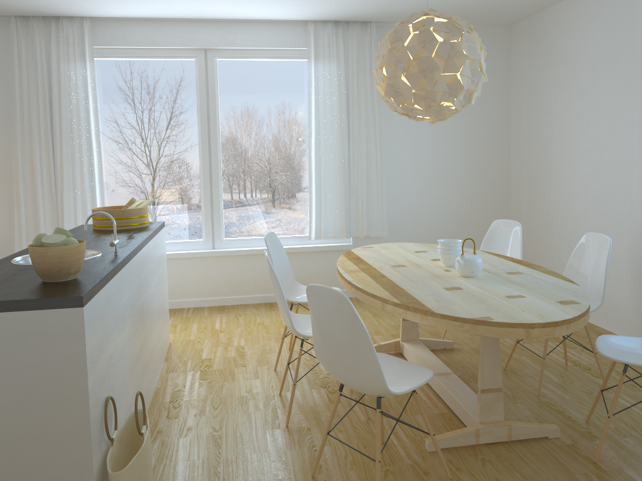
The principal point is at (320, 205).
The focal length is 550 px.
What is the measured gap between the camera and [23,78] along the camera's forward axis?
490 cm

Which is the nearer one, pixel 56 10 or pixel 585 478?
pixel 585 478

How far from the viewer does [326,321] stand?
2.21 metres

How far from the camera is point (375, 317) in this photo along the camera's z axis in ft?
15.9

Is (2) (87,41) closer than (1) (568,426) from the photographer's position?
No

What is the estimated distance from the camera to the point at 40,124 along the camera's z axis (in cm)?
493

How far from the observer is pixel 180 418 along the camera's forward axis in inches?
119

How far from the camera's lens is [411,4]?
4754 millimetres

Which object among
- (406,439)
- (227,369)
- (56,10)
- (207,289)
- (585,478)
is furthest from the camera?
(207,289)

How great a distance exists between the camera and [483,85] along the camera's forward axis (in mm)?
5654

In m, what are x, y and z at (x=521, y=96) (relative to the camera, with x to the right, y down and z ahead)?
(1.99, -1.08, 5.51)

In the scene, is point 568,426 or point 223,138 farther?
point 223,138

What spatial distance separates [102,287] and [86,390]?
0.41m

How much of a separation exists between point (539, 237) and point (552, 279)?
2467 millimetres

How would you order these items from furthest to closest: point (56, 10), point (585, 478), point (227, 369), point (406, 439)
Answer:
1. point (56, 10)
2. point (227, 369)
3. point (406, 439)
4. point (585, 478)

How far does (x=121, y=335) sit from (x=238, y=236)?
9.80 feet

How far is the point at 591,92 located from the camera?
14.6 feet

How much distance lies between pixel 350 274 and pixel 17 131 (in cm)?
348

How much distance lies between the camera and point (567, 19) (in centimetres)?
473

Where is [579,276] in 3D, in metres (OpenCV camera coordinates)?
(1.63, 0.45, 3.50)

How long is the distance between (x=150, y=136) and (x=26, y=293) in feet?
11.5

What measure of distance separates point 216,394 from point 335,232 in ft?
7.76

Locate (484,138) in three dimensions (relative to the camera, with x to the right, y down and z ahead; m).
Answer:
(1.68, -0.69, 5.70)
